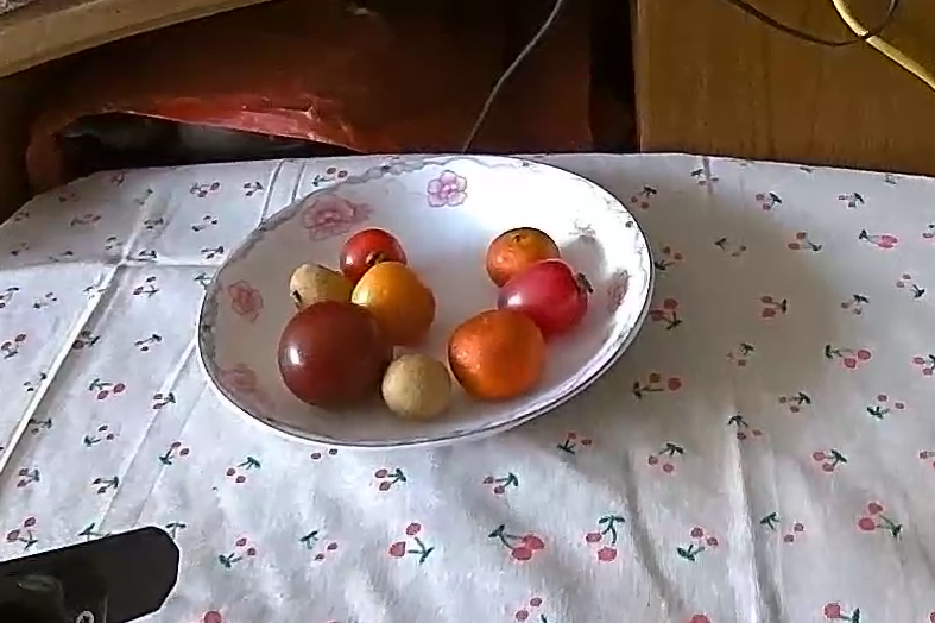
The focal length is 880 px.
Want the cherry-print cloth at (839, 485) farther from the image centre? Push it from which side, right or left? left
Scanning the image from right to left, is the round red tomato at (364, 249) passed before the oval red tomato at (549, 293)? no
